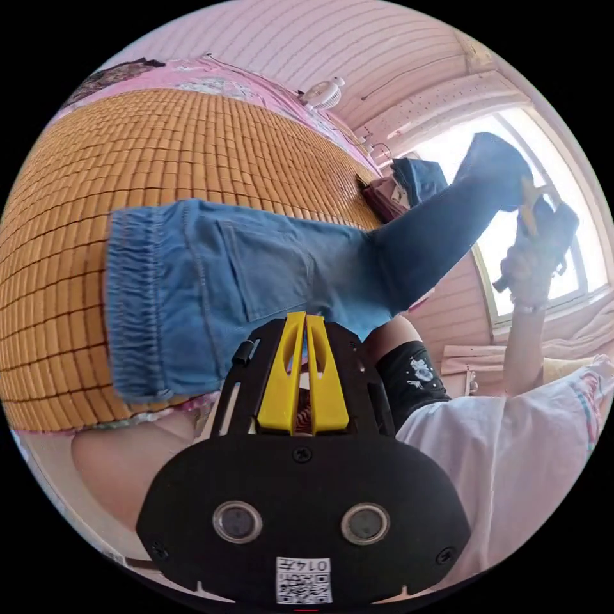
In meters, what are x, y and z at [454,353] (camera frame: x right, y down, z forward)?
(1.427, 0.391, 1.410)

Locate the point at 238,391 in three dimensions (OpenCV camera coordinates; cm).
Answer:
(-3.0, 3.3, 7.0)

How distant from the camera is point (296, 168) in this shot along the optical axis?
1.366 ft

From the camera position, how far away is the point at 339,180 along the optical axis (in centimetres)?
56.8

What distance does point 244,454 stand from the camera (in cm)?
4.4

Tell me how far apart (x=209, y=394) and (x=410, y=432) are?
292 millimetres

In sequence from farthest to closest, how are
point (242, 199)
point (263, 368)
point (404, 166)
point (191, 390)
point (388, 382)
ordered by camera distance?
point (404, 166)
point (388, 382)
point (242, 199)
point (191, 390)
point (263, 368)

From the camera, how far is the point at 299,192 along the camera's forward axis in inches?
15.35

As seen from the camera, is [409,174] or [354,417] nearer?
[354,417]

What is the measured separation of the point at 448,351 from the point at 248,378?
6.591ft

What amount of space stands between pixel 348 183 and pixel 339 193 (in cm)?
16.5

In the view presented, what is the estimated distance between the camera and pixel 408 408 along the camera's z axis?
12.08 inches

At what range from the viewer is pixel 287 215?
0.336 meters

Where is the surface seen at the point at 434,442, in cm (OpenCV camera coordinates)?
(16.6, 17.1, 16.6)

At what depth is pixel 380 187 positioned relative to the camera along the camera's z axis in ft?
1.936

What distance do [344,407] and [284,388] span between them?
0.086 feet

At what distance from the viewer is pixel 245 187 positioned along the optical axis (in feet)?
0.931

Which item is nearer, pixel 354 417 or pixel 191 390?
pixel 354 417

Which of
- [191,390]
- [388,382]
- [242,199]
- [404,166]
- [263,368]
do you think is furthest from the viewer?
[404,166]

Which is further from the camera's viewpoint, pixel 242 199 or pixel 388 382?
pixel 388 382

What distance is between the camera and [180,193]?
19.7 centimetres

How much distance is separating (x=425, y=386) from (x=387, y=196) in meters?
0.675

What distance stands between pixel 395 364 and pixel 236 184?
1.767ft
